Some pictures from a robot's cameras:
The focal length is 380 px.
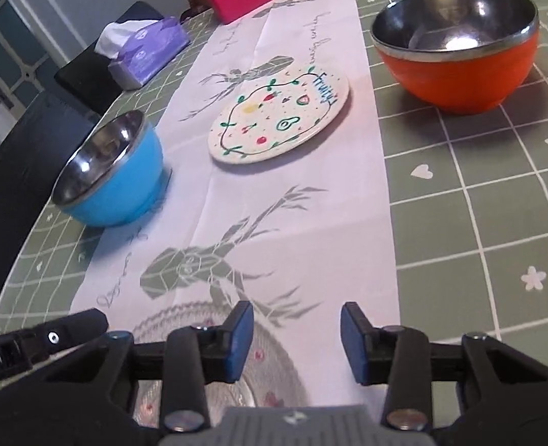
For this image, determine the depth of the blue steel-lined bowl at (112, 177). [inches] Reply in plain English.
Around 12.0 inches.
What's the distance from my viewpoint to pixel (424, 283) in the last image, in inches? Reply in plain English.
Estimated at 7.4 inches.
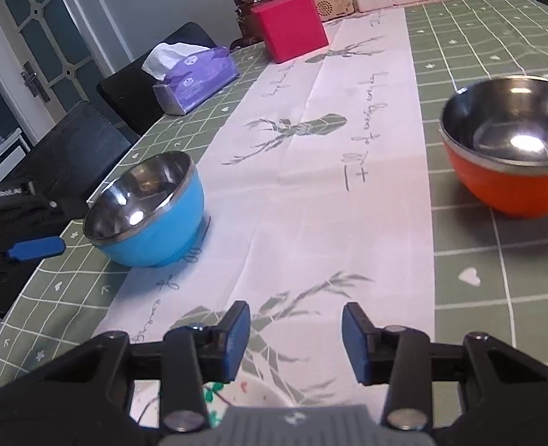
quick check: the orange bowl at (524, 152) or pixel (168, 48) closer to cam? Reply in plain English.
It's the orange bowl at (524, 152).
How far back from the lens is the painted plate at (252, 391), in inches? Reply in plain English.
The painted plate at (252, 391) sits about 9.0 inches away.
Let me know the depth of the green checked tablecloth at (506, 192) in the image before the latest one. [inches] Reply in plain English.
Maybe 7.7 inches.
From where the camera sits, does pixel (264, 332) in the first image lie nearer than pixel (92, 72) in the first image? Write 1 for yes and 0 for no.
1
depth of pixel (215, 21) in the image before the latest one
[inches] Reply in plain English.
Pixel (215, 21) in the image before the latest one sits about 30.1 inches away.
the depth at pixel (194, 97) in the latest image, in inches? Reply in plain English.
Pixel (194, 97) in the latest image sits about 27.4 inches away.
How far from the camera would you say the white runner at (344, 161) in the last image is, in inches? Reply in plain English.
That's 14.8 inches.
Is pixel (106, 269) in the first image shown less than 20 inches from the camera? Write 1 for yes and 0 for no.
1
